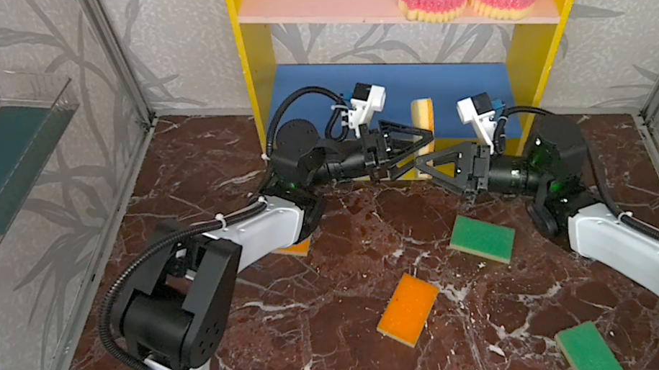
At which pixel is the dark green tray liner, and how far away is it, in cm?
(5, 161), 66.1 cm
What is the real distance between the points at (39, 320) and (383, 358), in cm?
58.6
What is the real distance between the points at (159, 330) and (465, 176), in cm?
41.2
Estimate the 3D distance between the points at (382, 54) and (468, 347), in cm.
62.5
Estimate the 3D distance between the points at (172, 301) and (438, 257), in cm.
58.1
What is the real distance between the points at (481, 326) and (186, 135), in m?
0.757
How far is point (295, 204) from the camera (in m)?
0.718
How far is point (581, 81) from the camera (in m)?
1.228
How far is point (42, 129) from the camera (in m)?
0.706
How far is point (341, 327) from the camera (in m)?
0.911
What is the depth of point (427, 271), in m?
0.982
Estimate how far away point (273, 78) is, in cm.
111.5
